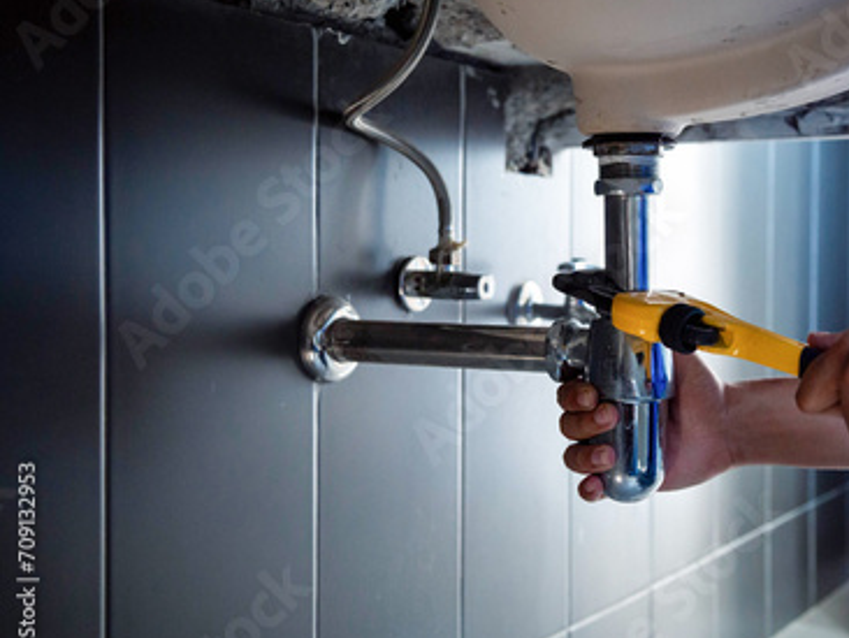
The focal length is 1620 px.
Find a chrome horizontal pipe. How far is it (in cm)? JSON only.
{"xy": [432, 344], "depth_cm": 101.2}
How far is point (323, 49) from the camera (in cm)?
105.6
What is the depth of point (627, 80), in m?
0.873
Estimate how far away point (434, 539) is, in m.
1.174
